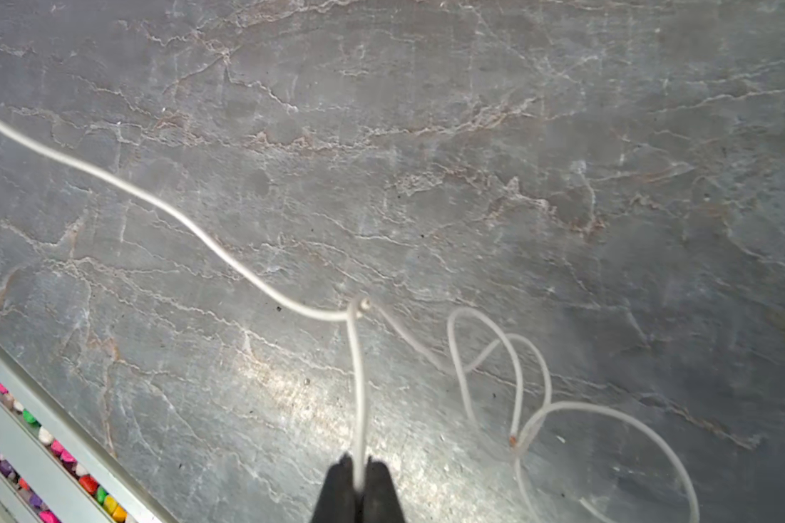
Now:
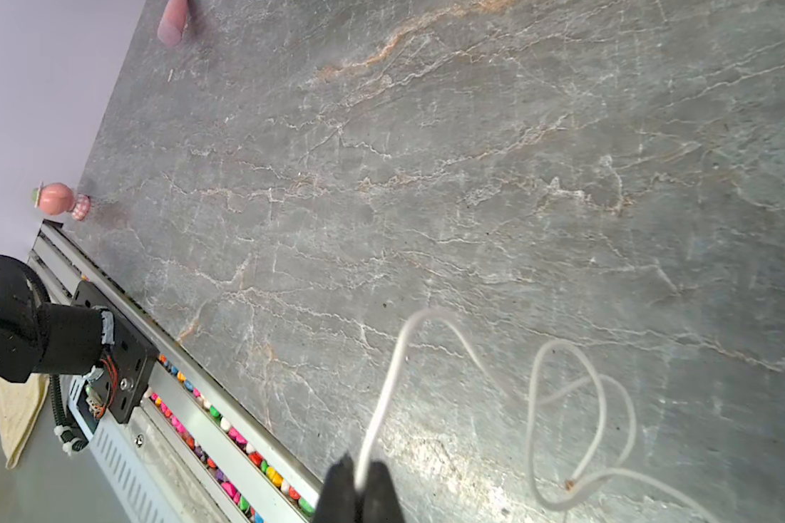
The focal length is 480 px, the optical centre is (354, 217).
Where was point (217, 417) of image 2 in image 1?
[32, 425]
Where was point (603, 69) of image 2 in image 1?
[586, 47]
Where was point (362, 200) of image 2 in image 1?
[254, 163]
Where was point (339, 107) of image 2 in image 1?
[226, 26]
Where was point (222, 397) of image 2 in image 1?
[40, 400]
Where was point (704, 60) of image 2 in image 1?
[707, 61]
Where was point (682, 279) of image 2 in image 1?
[654, 329]
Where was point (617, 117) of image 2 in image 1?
[597, 114]
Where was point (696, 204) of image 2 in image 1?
[680, 240]
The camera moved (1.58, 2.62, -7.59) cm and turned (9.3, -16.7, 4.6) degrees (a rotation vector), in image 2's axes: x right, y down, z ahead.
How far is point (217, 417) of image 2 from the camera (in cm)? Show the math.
Match in image 1: (32, 425)
Lens distortion: small, but non-square pixels can throw off triangulation
Depth ≈ 37.8 cm
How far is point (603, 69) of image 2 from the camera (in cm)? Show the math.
Match in image 1: (586, 47)
Lens distortion: small, but non-square pixels can throw off triangulation
Depth ≈ 24.4 cm
